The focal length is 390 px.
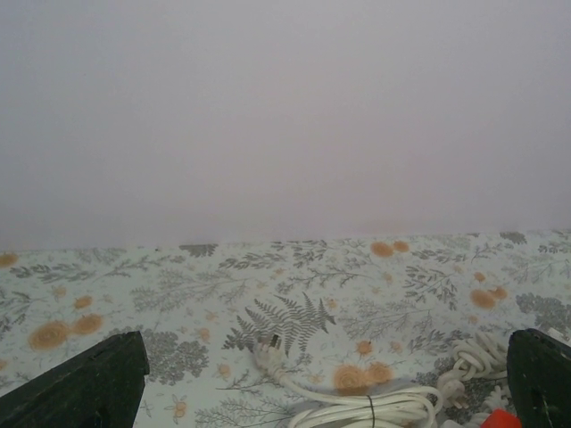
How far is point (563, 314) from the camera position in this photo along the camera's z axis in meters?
0.590

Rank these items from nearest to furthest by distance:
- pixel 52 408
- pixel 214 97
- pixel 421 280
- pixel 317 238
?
1. pixel 52 408
2. pixel 214 97
3. pixel 421 280
4. pixel 317 238

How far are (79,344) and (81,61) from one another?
0.323 metres

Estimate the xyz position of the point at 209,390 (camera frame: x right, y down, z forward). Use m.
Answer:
(-0.085, 0.199, 0.443)

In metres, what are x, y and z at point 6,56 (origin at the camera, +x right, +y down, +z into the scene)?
(-0.291, -0.165, 0.425)

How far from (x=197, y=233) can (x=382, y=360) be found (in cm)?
33.3

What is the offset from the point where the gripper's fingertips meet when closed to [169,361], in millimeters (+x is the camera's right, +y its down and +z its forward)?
(-146, 140, 372)

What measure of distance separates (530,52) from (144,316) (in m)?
0.638

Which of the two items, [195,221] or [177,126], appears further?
[195,221]

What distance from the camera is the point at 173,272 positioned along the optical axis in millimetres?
580

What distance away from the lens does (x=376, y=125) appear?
1.803ft

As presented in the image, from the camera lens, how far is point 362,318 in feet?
1.786

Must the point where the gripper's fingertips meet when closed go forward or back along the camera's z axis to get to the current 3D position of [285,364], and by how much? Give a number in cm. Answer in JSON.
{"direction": "forward", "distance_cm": 38.4}

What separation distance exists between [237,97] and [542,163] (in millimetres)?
545

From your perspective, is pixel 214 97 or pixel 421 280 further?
pixel 421 280

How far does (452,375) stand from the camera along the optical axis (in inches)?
18.13

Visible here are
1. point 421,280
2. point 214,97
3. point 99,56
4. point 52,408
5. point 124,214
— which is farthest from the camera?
point 421,280

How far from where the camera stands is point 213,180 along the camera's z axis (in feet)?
1.847

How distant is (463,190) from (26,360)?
67.1 cm

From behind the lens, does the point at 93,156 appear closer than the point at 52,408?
No

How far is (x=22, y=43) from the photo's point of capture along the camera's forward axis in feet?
1.376

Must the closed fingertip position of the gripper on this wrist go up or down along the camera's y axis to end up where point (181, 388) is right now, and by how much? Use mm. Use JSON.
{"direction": "down", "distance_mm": 161}

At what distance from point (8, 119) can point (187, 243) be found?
0.914ft

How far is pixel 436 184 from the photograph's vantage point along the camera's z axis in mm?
639

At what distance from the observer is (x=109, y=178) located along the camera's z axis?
534 millimetres

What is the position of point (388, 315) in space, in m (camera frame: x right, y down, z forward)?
(0.151, 0.148, 0.555)

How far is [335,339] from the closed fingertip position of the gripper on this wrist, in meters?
0.443
